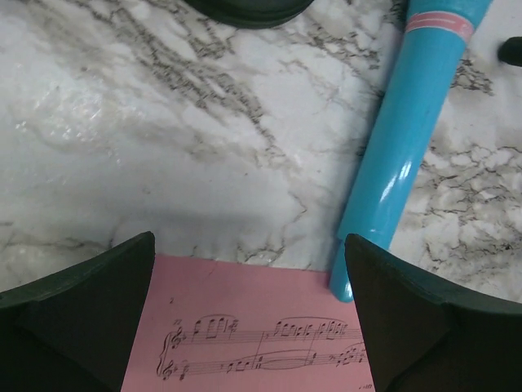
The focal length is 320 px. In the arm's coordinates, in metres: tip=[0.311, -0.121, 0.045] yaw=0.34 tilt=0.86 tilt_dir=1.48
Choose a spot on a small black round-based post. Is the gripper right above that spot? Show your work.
Small black round-based post: pixel (508, 51)
Spot straight below the gripper: (227, 228)
Gap right in the image ≈ 0.224 m
Gap up in the image ≈ 0.121 m
Image right, in the arm's axes = (cos(yaw), sin(yaw)) = (cos(0.34), sin(0.34)) = (0.943, 0.333)
Image up, in the arm's axes = (-sin(yaw), cos(yaw)) = (-0.333, 0.943)
Move = gap right × image right + gap up × image up = 0.224 × (0.943, 0.333) + 0.121 × (-0.333, 0.943) = (0.171, 0.189) m
New position = tip + move = (0.311, -0.121) + (0.171, 0.189) = (0.482, 0.068) m
Distance to move = √(0.171² + 0.189²) = 0.255 m
Lined up (within 0.02 m)? 0.255 ≥ 0.02, so no
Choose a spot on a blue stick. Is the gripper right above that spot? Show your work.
Blue stick: pixel (441, 24)
Spot straight below the gripper: (227, 228)
Gap right in the image ≈ 0.113 m
Gap up in the image ≈ 0.113 m
Image right, in the arm's axes = (cos(yaw), sin(yaw)) = (cos(0.34), sin(0.34)) = (0.943, 0.333)
Image up, in the arm's axes = (-sin(yaw), cos(yaw)) = (-0.333, 0.943)
Move = gap right × image right + gap up × image up = 0.113 × (0.943, 0.333) + 0.113 × (-0.333, 0.943) = (0.069, 0.144) m
New position = tip + move = (0.311, -0.121) + (0.069, 0.144) = (0.380, 0.023) m
Distance to move = √(0.069² + 0.144²) = 0.160 m
Lined up (within 0.02 m)? 0.160 ≥ 0.02, so no
